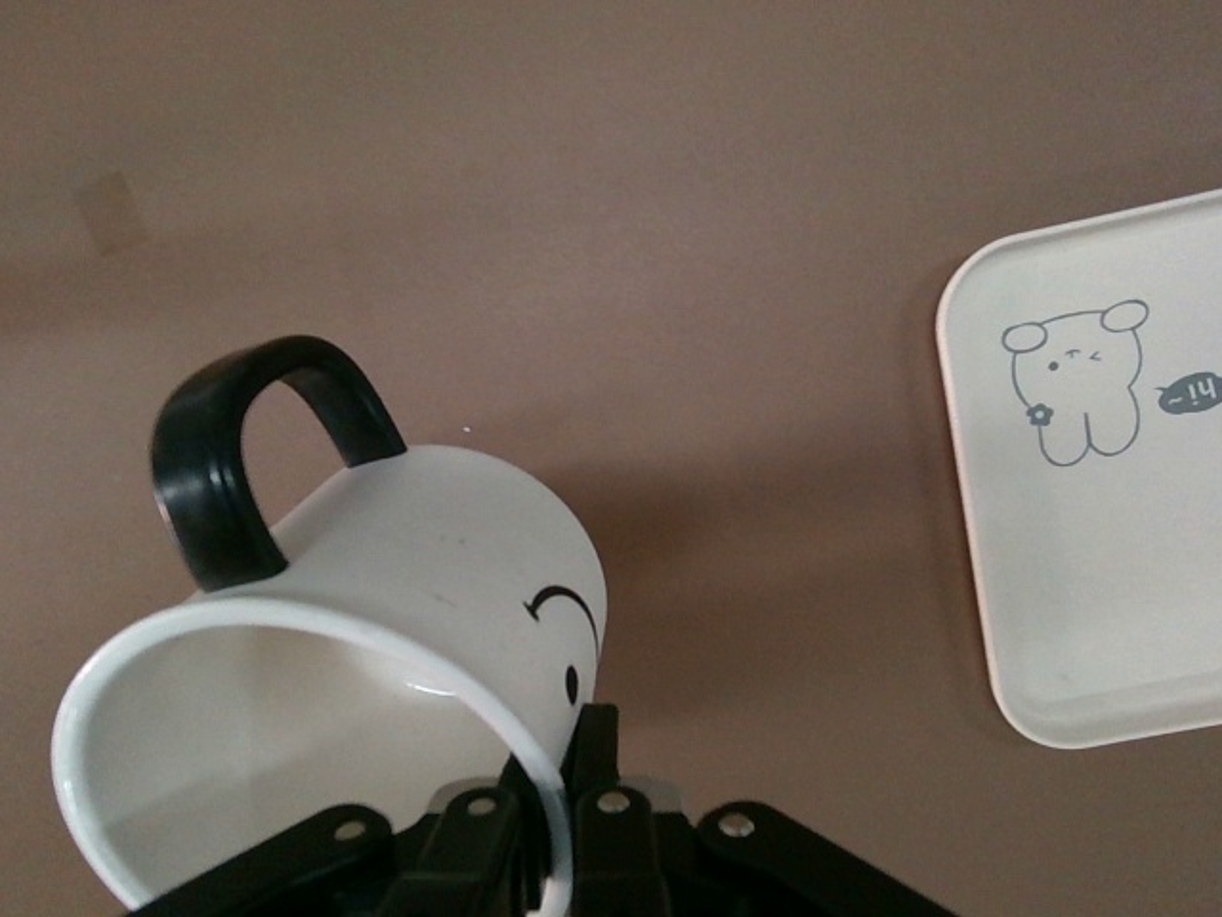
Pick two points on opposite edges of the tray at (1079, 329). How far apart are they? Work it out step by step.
Actual size ≈ 22.2 cm
Edges: (1079, 222), (1079, 746)
Apparent size = 746 - 222 = 524 px
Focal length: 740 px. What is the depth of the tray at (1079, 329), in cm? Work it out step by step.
Depth = focal length * actual size / apparent size = 740 * 22.2 / 524 = 31.4 cm
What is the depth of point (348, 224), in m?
0.31
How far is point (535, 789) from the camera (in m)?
0.13
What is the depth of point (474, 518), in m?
0.16
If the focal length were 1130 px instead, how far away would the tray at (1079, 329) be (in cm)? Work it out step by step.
Depth = focal length * actual size / apparent size = 1130 * 22.2 / 524 = 47.9 cm
